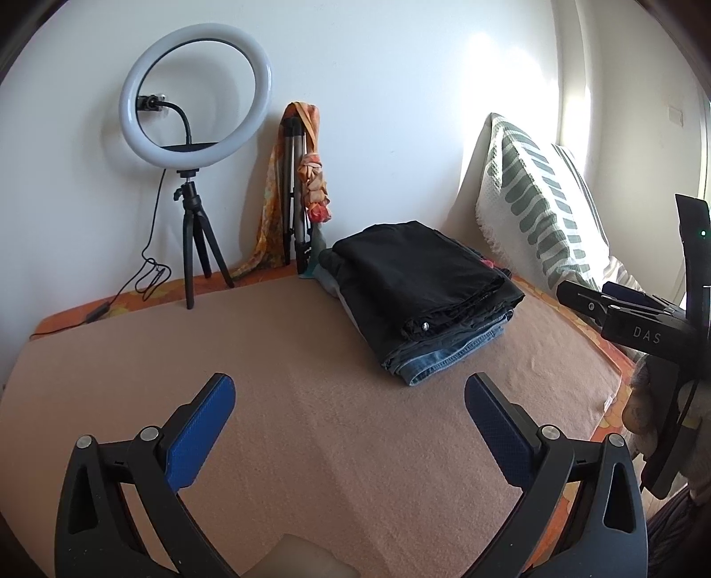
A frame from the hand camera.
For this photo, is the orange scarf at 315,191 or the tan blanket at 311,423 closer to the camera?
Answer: tan blanket
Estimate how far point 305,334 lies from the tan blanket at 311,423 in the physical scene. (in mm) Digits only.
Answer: 143
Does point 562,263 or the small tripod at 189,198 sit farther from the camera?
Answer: point 562,263
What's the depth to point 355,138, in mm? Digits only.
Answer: 504
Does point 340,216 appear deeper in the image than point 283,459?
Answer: yes
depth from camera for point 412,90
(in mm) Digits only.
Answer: 487
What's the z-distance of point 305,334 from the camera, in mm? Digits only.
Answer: 376
